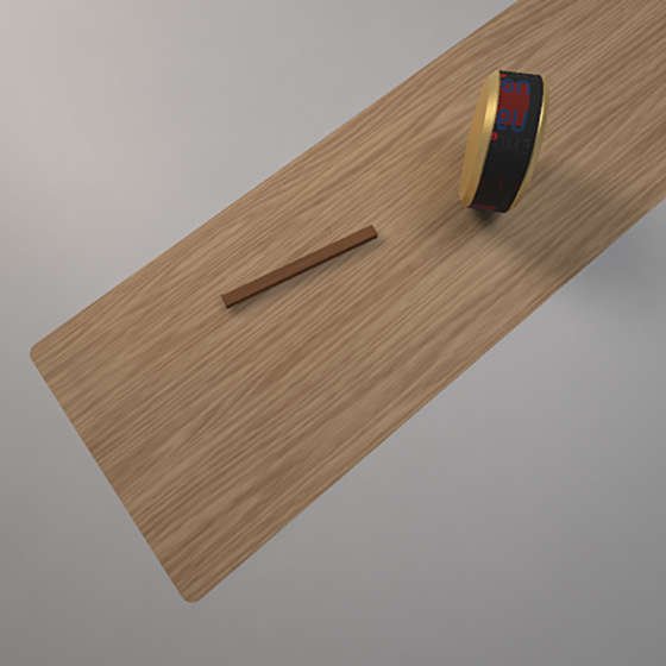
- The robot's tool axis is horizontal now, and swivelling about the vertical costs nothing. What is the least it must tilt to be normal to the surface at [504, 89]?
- 86°
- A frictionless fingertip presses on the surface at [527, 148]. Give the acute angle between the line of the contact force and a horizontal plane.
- 50°
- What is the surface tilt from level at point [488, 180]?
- 69°
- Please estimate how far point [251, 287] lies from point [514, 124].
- 8 inches
